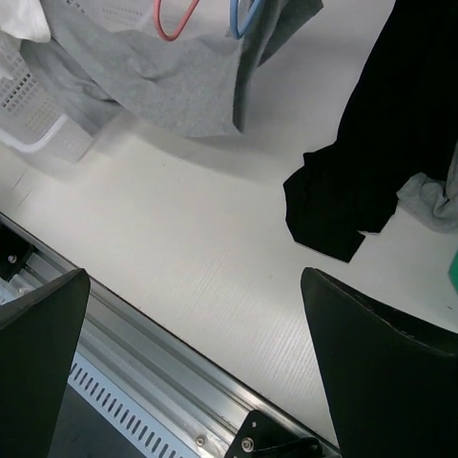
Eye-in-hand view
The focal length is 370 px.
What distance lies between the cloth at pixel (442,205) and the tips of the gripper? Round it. Approximately 37 centimeters
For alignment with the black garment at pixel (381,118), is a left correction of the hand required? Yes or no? No
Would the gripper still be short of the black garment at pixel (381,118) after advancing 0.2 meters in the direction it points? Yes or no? Yes
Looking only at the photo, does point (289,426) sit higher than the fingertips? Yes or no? No
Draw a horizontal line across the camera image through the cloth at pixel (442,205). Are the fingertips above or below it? Below
